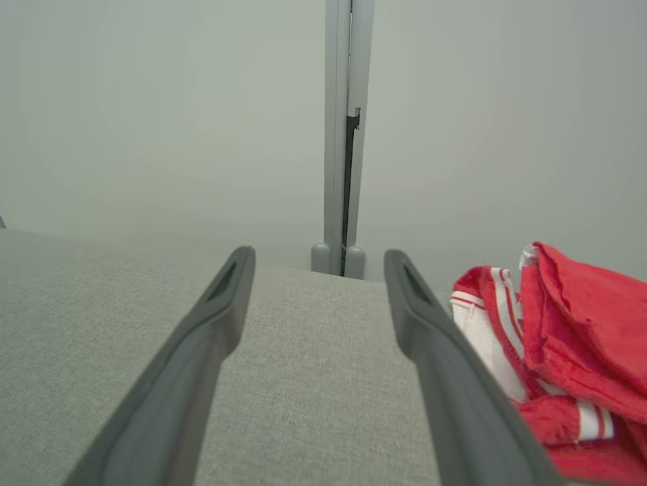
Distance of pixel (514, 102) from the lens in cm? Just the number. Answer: 48.0
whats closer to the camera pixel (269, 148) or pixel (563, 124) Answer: pixel (563, 124)
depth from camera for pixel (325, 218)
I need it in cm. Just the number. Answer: 64.2
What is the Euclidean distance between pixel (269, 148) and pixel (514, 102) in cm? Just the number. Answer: 39.9
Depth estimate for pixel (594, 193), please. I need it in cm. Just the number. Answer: 51.3
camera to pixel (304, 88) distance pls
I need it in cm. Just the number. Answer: 53.7
